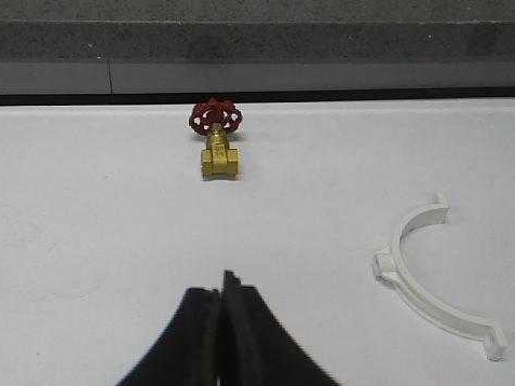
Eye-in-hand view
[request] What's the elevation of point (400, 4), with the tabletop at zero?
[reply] 0.10 m
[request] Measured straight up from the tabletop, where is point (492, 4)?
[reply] 0.10 m
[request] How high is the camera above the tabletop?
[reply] 0.33 m
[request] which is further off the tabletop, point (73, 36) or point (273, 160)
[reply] point (73, 36)
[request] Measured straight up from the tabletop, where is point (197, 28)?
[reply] 0.09 m
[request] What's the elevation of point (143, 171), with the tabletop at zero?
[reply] 0.00 m
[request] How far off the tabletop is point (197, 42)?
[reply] 0.07 m
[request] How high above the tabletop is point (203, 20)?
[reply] 0.10 m
